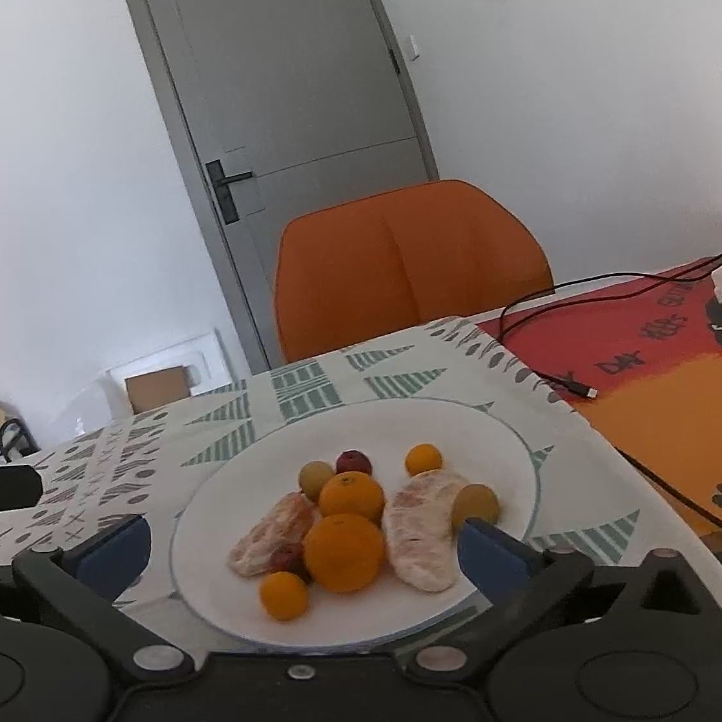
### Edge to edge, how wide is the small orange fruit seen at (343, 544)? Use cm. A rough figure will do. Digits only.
4

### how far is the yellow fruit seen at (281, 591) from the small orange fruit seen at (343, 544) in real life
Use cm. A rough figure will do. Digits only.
4

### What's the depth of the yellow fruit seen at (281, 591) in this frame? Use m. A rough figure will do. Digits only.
0.22

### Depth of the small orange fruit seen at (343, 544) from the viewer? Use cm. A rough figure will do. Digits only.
23

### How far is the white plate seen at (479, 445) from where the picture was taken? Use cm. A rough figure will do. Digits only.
27

